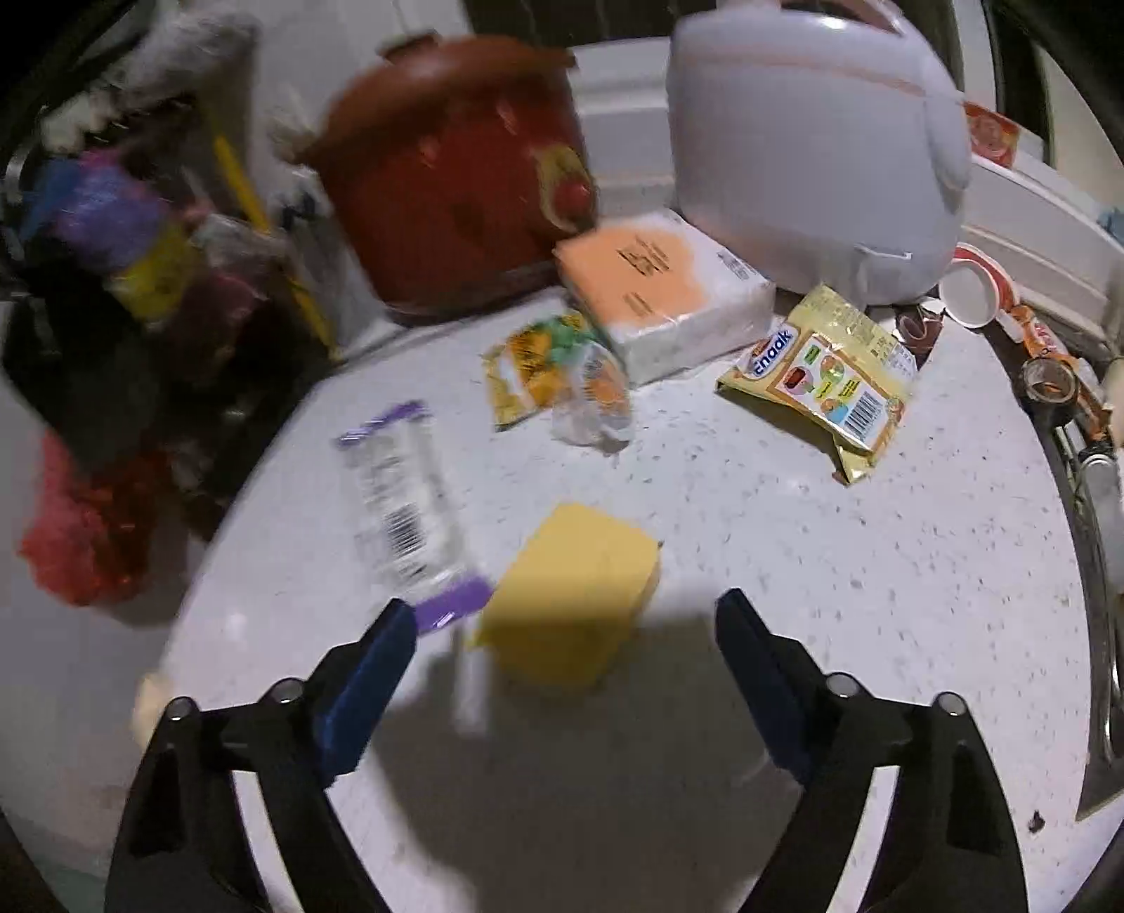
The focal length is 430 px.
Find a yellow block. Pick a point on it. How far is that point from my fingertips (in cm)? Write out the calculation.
Where the fingertips would meet: pixel (569, 606), depth ≈ 12.9 cm
Yellow block: pixel (572, 602), depth ≈ 13.4 cm
Ahead = object depth − fingertip depth = 13.4 − 12.9 = 0.5 cm
Right of the fingertips ≈ 0.1 cm
Down from the fingertips ≈ 0.0 cm
Total distance = √(ahead² + right² + down²) = √(0.5² + 0.1² + 0.0²) = 0.5 cm
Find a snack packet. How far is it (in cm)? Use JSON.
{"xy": [822, 380], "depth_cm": 15.8}
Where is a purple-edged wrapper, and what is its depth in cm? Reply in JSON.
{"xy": [404, 499], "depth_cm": 18.1}
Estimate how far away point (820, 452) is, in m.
0.168
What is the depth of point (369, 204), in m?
0.215
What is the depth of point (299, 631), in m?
0.169
